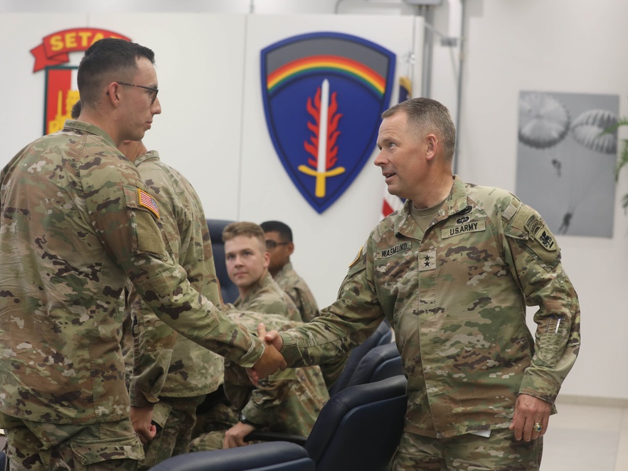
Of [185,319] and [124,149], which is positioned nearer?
[185,319]

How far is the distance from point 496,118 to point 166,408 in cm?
486

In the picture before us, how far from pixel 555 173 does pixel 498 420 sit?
476cm

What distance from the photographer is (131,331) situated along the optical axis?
90.0 inches

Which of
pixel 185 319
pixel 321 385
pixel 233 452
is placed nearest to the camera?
pixel 233 452

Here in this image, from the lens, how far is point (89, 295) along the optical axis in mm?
1750

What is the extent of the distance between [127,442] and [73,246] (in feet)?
1.48

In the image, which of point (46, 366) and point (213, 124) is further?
point (213, 124)

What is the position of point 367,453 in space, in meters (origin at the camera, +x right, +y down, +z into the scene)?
(0.15, 0.60, 2.20)

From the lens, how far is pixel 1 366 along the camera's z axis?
1.74 meters

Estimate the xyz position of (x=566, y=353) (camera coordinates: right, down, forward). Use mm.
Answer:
(650, 305, 2065)

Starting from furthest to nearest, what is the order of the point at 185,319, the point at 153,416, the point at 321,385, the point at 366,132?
the point at 366,132, the point at 321,385, the point at 153,416, the point at 185,319

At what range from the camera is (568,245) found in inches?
255

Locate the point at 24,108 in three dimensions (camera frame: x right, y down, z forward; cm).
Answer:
(-214, -94, 595)

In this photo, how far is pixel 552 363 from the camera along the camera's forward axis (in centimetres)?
203

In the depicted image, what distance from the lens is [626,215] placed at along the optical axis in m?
6.40

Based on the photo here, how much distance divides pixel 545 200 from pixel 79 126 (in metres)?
5.24

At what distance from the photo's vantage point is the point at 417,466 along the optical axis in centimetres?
217

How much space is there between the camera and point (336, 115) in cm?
558

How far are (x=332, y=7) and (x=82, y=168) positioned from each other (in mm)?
5282

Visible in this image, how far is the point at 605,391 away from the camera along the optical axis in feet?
21.1

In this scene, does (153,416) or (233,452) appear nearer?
(233,452)

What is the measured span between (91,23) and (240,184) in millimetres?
1635
